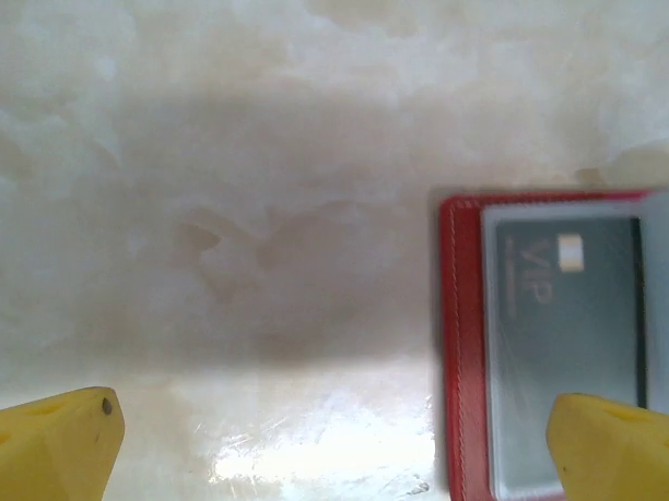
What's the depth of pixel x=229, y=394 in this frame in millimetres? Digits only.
132

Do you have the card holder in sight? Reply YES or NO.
YES.

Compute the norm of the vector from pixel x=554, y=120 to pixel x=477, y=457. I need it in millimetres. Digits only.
117

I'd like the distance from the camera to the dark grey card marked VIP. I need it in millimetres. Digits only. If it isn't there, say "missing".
139

